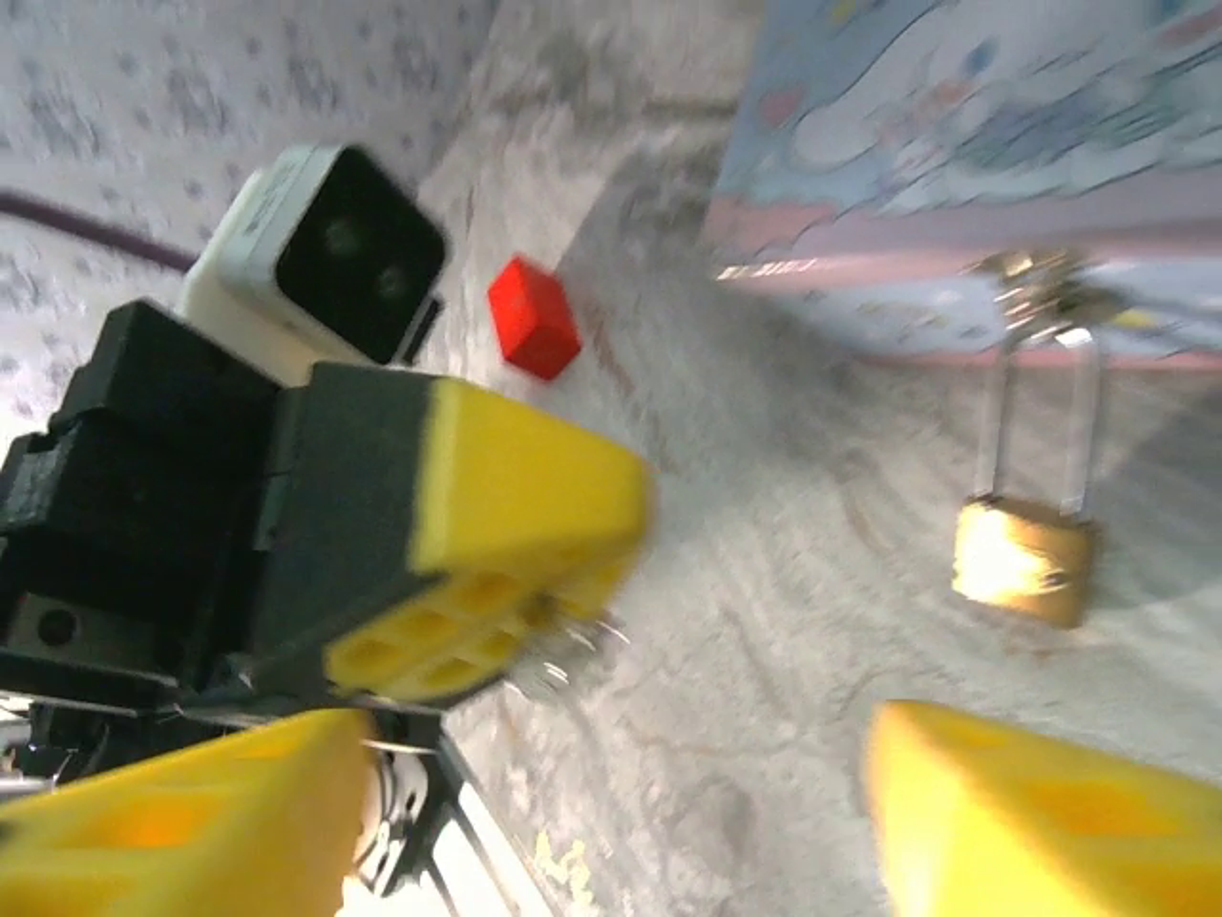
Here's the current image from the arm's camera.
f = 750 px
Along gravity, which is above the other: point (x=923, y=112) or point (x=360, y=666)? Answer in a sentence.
It's point (x=360, y=666).
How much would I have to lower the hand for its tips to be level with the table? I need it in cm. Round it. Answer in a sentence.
The tips are 14 centimeters up.
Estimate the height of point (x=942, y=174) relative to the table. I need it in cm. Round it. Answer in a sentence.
It's 7 centimeters up.
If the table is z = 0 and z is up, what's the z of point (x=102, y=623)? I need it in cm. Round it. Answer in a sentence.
Its height is 19 centimeters.
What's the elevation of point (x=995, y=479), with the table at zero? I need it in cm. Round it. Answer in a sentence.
Its height is 0 centimeters.
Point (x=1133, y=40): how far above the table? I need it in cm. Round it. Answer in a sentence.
Its height is 7 centimeters.
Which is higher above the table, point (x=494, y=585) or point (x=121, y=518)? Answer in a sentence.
Point (x=121, y=518) is higher.
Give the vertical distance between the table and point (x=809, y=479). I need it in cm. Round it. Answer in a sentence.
Its height is 0 centimeters.
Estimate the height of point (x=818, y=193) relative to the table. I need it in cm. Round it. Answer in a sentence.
Its height is 7 centimeters.
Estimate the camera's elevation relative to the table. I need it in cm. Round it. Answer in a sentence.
It's 21 centimeters up.
